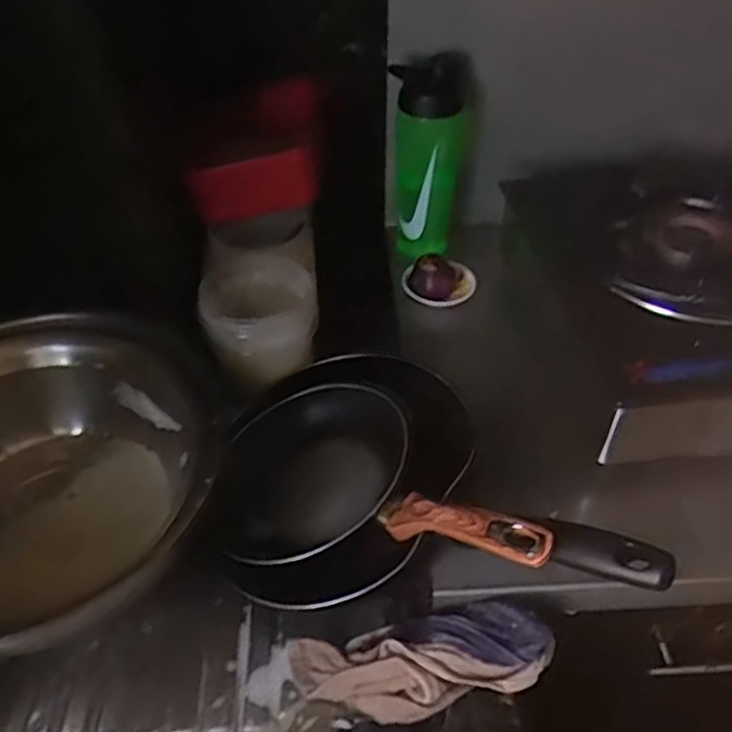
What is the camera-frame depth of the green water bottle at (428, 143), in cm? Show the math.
Opposite edges: (428, 55), (436, 254)
Physical size parallel to the image plane: about 23.7 cm
Size in the image = sqrt((436 - 428)^2 + (254 - 55)^2) = 199 px
Focal length: about 670 px
Distance = focal length * physical size / size in the image = 670 * 23.7 / 199 = 79.8 cm
